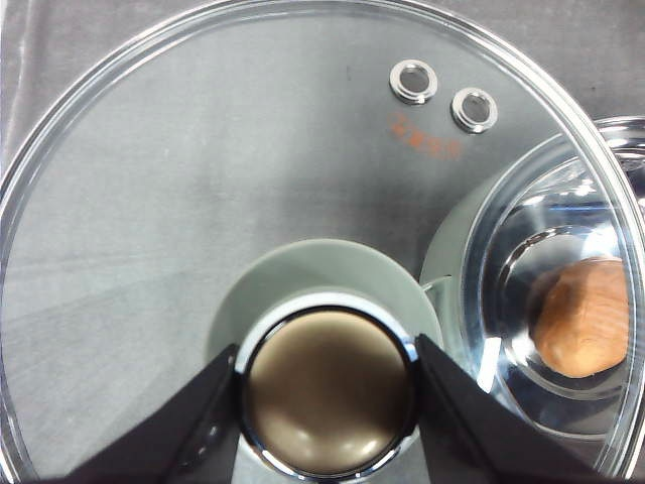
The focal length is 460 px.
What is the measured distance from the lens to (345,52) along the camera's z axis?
46.3 cm

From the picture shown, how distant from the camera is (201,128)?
0.452 m

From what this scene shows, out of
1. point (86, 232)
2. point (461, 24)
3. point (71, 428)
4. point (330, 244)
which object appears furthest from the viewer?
point (86, 232)

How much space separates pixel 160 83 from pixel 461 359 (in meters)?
0.387

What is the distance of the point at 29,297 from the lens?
0.422 meters

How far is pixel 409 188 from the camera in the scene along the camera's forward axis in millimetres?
435

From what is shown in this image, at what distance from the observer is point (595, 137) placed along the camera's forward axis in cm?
16.4

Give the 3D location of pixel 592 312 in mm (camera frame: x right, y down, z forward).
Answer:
(170, 47, 306)

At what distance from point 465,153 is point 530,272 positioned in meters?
0.131

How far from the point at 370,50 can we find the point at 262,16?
1.076 feet

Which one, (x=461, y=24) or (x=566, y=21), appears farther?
(x=566, y=21)

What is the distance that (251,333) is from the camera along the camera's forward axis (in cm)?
10.7

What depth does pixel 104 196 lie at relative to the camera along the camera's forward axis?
17.32 inches

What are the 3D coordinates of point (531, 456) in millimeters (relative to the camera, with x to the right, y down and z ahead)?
(31, 34, 73)

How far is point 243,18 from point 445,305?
202mm

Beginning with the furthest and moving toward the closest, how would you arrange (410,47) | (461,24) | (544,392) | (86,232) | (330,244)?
(410,47) > (86,232) > (544,392) > (461,24) > (330,244)

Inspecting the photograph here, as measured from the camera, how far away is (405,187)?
436mm

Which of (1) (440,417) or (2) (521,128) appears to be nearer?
(1) (440,417)

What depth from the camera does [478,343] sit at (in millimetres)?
278

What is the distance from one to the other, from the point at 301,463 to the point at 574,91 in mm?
466

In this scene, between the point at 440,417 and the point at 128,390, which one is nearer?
the point at 440,417

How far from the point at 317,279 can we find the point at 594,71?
1.505 ft

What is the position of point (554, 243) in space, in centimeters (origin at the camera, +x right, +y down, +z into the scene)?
(18.2, 0.2, 38.1)
